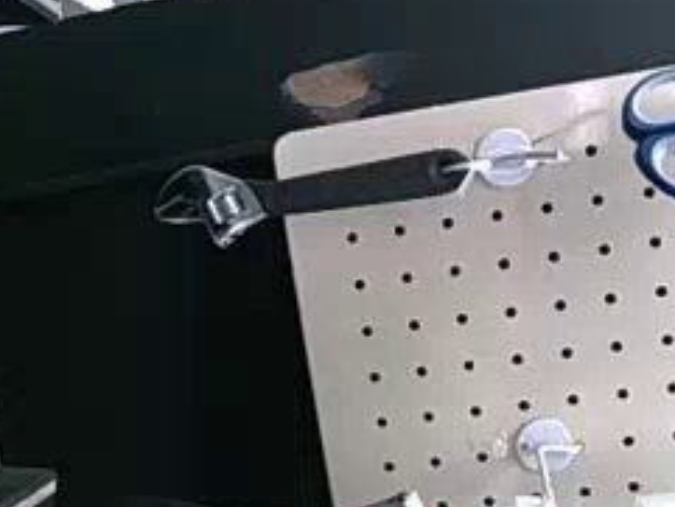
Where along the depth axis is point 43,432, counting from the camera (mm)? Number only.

465

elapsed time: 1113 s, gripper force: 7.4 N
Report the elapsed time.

1113 s

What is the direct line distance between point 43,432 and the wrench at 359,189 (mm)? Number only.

340

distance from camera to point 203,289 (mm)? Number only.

433

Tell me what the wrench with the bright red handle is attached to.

The wrench's handle is black, not red; it's on a white hook.

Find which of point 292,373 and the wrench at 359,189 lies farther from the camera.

point 292,373

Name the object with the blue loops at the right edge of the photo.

A pair of scissors

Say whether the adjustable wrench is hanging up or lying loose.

The wrench is hanging from a hook on the pegboard.

